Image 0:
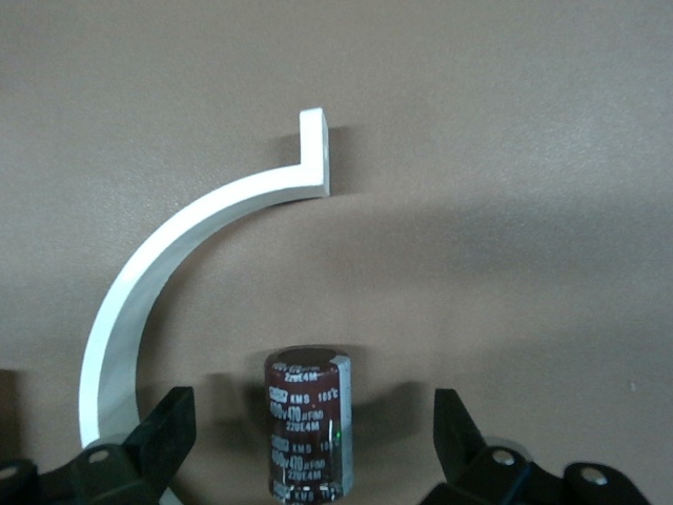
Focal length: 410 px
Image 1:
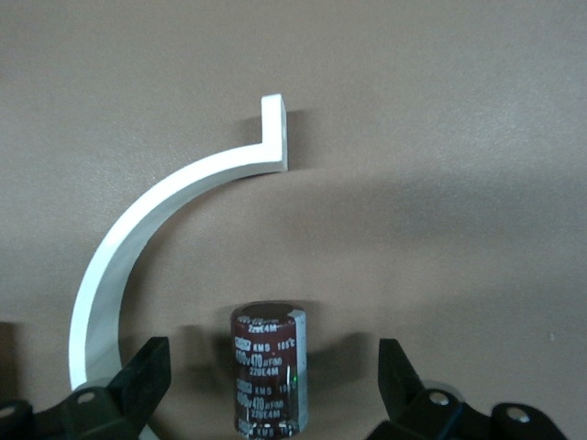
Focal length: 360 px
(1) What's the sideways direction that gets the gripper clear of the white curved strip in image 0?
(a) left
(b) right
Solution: b
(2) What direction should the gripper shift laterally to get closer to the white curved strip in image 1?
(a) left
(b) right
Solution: a
